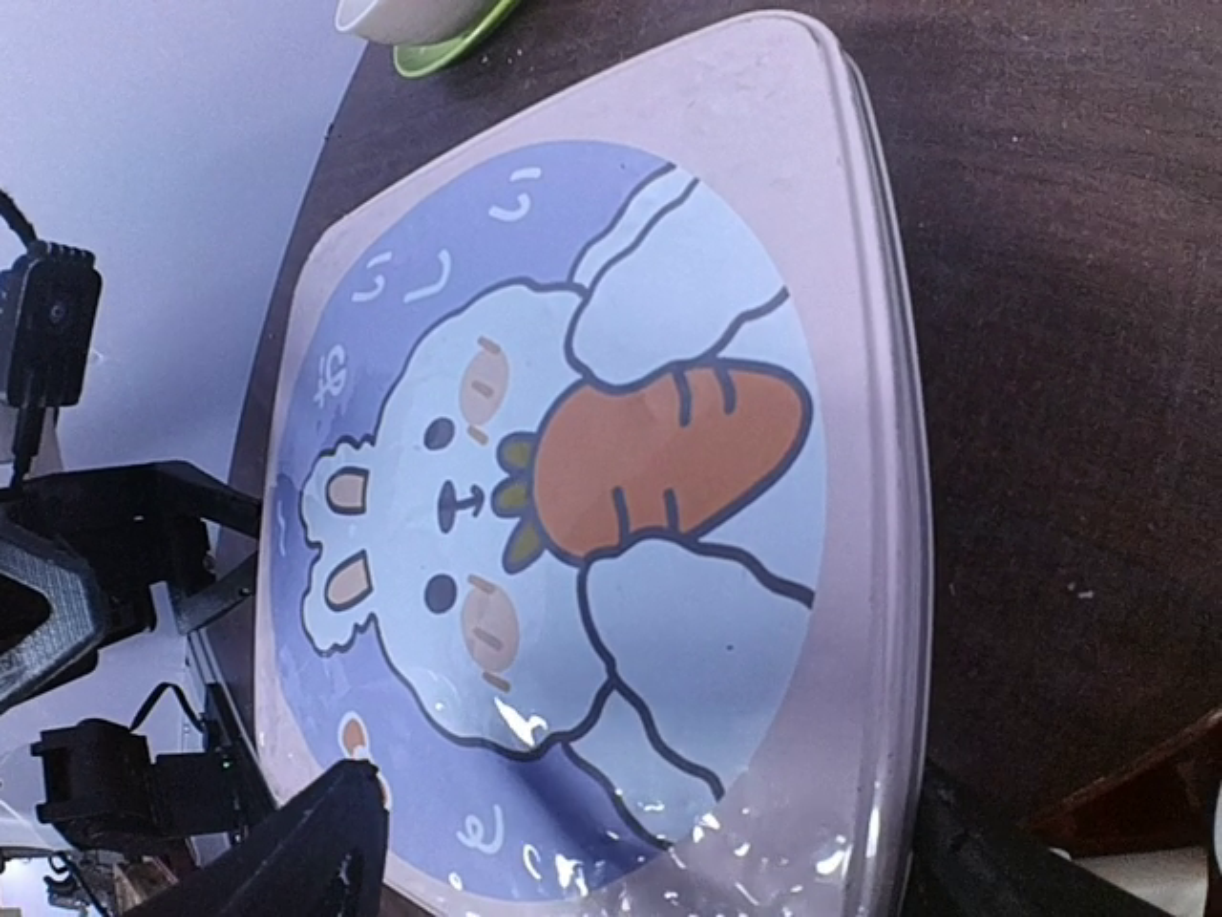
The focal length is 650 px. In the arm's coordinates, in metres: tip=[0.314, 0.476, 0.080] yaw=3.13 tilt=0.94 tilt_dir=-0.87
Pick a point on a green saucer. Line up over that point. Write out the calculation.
Green saucer: pixel (417, 62)
Spot straight below the gripper: (631, 801)
Error right in the picture: about -0.169 m
Error up in the picture: about 0.311 m
Picture right, in the arm's axes = (cos(yaw), sin(yaw)) = (cos(3.13), sin(3.13)) = (-1.000, 0.012)
Picture up, in the arm's axes = (-sin(yaw), cos(yaw)) = (-0.012, -1.000)
Move = error right * picture right + error up * picture up = -0.169 * (-1.000, 0.012) + 0.311 * (-0.012, -1.000) = (0.165, -0.313) m
Goal = tip + move = (0.314, 0.476) + (0.165, -0.313) = (0.479, 0.163) m
Distance to move = sqrt(0.165^2 + (-0.313)^2) = 0.354 m
Already lined up (within 0.02 m)? 0.354 >= 0.02, so no
